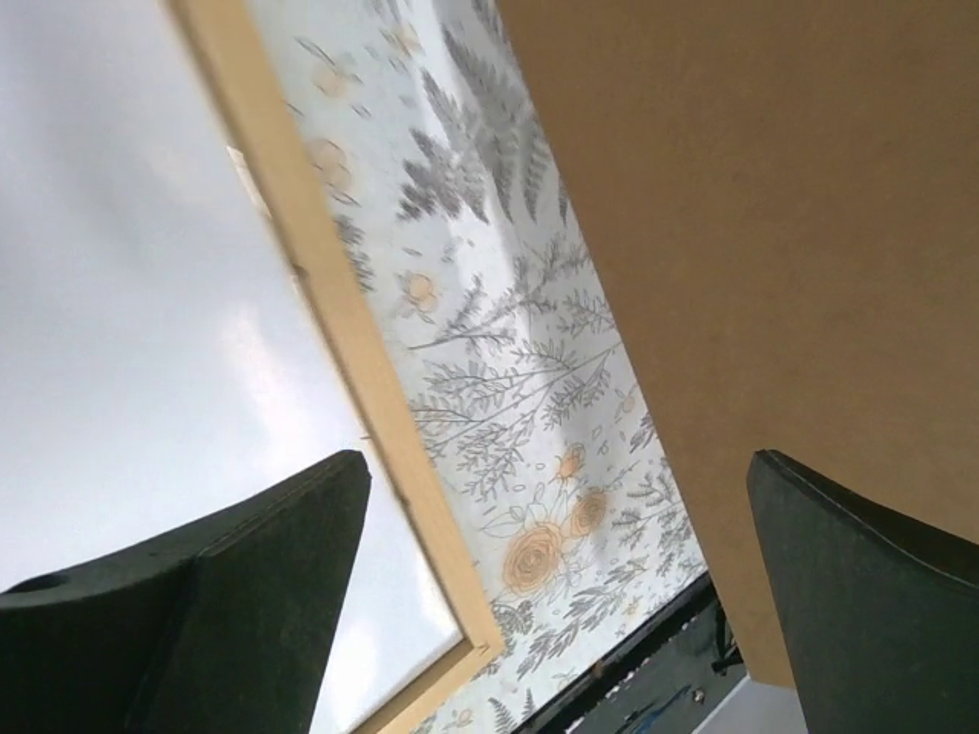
(1) After flipping this image so top swaps with bottom, is the brown backing board seen at 894,184 on the left or right?
Solution: right
(2) In a left-to-right mirrored copy of this picture, which half holds the part of the brown backing board seen at 894,184: right or left?
Solution: left
